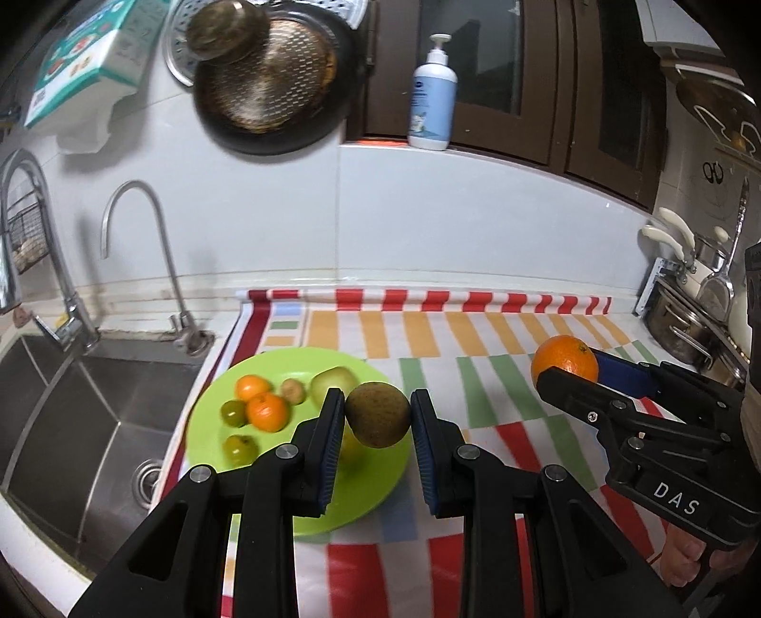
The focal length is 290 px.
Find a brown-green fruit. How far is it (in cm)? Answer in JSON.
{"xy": [377, 413], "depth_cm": 10.8}
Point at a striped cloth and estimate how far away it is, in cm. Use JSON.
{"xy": [475, 342], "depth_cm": 40.9}
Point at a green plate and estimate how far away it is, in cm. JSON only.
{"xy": [205, 428], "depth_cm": 24.1}
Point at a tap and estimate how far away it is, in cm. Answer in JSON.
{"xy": [166, 240], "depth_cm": 28.4}
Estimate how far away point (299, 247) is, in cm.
41.3
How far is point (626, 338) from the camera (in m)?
0.425
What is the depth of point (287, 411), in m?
0.264
